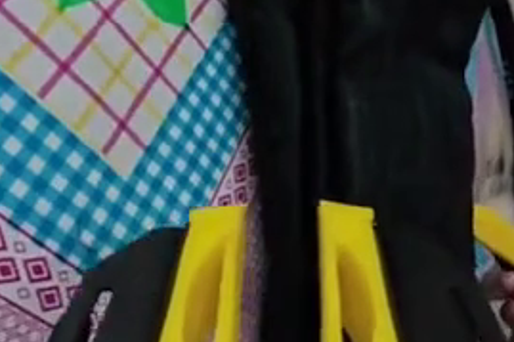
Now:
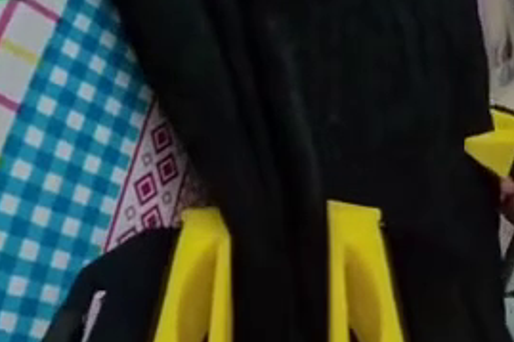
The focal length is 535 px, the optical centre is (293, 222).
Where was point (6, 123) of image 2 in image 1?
[171, 101]
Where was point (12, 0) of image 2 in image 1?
[183, 29]
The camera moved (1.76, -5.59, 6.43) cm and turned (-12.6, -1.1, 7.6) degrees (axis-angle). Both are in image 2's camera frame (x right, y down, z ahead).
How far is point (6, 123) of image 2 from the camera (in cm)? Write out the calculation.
Match in image 1: (171, 101)
Lens distortion: too large to triangulate
Estimated depth ≈ 11.4 cm
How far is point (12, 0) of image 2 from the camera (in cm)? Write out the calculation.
Match in image 1: (183, 29)
Lens distortion: too large to triangulate
Estimated depth ≈ 11.4 cm
